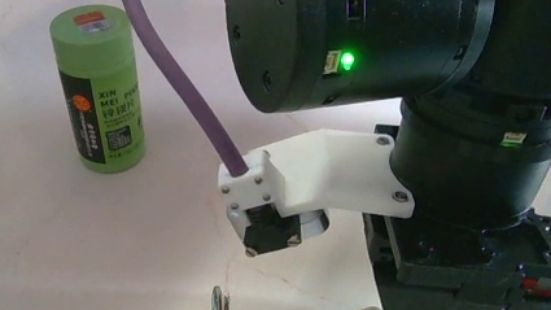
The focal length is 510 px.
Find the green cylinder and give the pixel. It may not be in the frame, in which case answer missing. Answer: x=103, y=87
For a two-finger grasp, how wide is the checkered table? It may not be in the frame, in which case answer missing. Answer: missing
